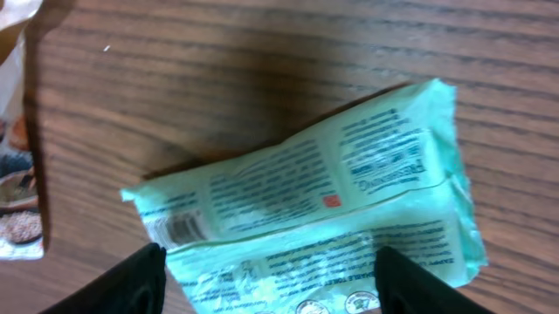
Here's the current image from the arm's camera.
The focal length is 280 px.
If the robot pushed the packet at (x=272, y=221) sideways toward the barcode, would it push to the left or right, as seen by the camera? Left.
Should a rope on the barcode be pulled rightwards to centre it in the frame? Yes.
